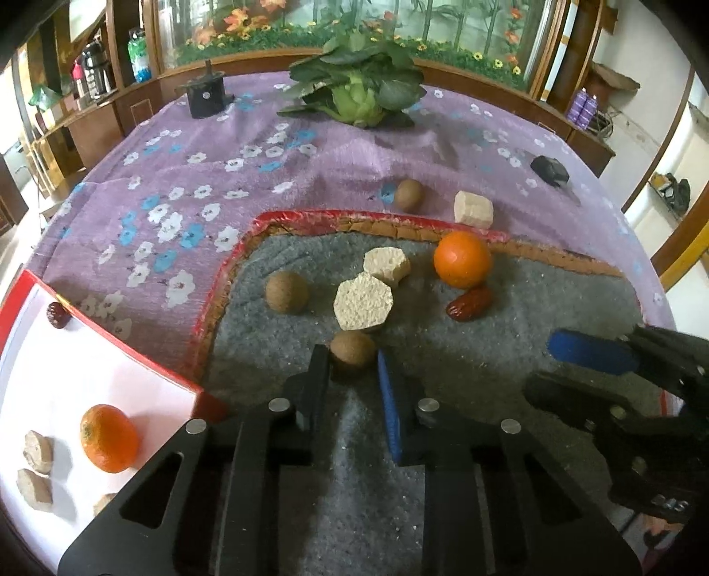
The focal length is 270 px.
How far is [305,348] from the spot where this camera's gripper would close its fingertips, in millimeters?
24

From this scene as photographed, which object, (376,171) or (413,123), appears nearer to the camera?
(376,171)

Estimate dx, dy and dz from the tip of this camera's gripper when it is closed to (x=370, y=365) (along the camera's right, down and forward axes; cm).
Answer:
(0.9, 0.1, -0.7)

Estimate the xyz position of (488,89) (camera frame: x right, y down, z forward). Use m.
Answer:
(0.638, -0.931, 0.894)

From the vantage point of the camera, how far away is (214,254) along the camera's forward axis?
169mm

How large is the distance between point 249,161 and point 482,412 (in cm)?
27.6

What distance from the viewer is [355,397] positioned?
0.403 ft

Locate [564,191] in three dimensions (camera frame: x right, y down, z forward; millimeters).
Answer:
(305, -140, 282)

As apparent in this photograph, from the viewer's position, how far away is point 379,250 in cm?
15.8

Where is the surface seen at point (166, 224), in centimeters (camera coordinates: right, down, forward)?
(-15.0, -5.3, 18.1)

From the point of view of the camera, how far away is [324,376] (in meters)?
0.098

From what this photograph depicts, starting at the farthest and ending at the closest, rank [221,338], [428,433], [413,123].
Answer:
[413,123] > [221,338] > [428,433]

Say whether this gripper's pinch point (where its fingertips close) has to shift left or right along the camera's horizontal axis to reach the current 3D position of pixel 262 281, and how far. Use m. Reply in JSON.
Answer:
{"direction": "left", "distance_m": 0.051}

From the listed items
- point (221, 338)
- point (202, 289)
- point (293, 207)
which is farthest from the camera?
point (293, 207)

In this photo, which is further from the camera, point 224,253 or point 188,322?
point 224,253

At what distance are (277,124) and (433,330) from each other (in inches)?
11.61

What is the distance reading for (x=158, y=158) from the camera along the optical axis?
9.46 inches

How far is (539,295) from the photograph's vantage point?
168 mm

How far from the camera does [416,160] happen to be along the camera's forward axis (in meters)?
0.200

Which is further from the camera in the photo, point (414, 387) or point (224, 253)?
point (224, 253)

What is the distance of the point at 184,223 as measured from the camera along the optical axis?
0.598 feet

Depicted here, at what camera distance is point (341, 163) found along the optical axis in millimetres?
215

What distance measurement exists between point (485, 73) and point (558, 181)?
109.7 centimetres

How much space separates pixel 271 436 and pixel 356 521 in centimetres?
6.9

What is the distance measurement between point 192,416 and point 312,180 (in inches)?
7.05

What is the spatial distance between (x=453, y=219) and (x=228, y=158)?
0.221 meters

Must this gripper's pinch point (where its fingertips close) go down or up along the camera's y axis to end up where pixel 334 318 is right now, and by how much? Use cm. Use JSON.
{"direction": "up", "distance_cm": 1.9}
